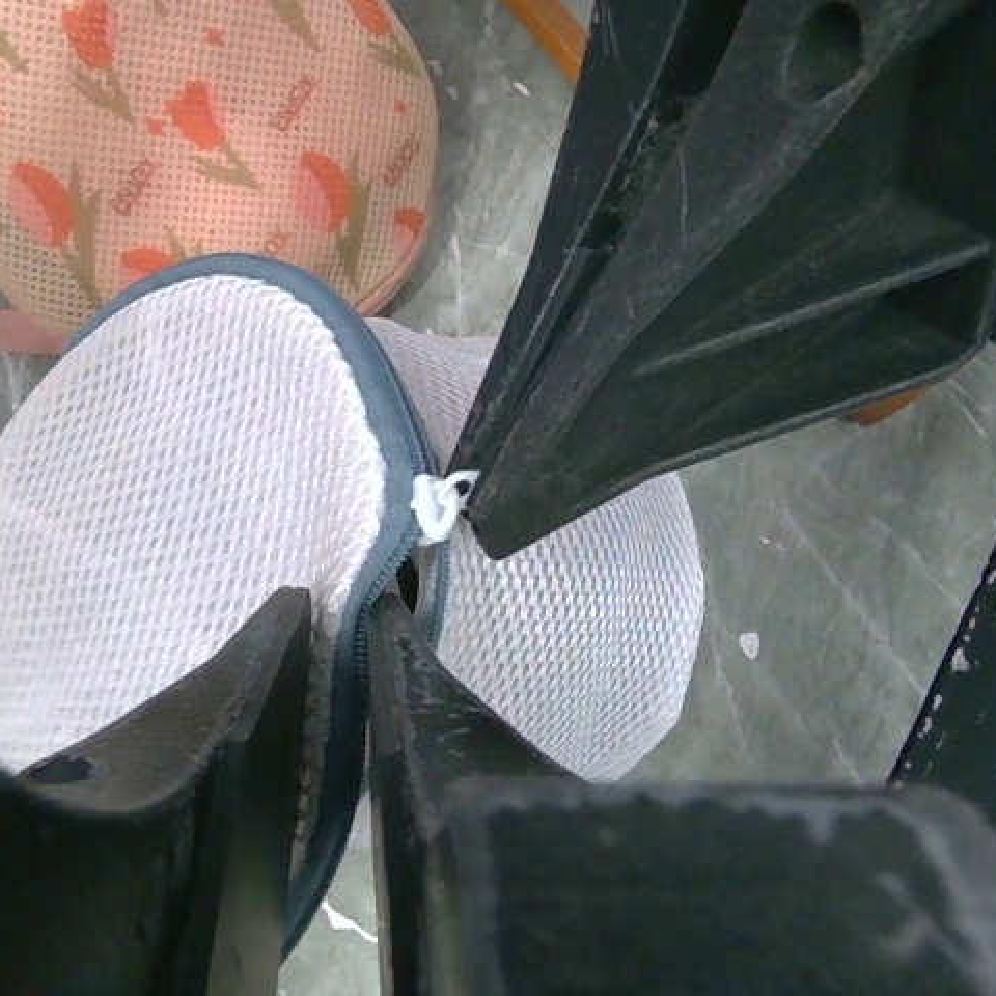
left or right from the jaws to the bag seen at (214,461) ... left
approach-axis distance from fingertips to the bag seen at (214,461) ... 3.5cm
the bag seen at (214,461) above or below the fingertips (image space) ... above
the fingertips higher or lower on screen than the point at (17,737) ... higher
